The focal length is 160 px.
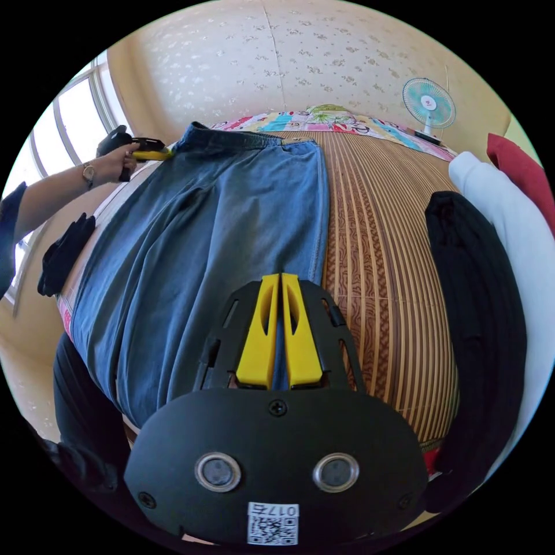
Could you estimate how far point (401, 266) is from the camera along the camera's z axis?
14.3cm

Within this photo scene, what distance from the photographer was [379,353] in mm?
112

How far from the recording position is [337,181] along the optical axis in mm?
235

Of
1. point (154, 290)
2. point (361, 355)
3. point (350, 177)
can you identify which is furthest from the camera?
point (350, 177)

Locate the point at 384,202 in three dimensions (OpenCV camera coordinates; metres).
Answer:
(0.160, -0.120, 0.195)

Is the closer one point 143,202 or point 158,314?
point 158,314

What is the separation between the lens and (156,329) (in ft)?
0.479

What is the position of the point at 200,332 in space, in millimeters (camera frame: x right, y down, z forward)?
(-72, 46, 138)

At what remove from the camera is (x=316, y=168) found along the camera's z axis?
9.93 inches

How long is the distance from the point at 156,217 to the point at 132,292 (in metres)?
0.125

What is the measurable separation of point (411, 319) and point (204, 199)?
333 millimetres

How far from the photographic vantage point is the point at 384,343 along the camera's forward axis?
0.114 metres

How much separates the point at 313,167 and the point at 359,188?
10.2cm

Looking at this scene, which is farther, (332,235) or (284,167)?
(284,167)

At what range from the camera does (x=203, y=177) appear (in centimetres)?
28.5

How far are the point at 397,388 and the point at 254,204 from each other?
0.264 metres

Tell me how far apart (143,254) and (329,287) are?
24.4 centimetres

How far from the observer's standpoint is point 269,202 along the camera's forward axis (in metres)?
0.218

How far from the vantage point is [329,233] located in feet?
0.594

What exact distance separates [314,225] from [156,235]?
0.738 ft

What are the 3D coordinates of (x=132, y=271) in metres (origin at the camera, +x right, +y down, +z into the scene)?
(-0.199, -0.016, 0.170)

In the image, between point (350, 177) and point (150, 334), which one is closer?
point (150, 334)

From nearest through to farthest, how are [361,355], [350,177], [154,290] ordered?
1. [361,355]
2. [154,290]
3. [350,177]
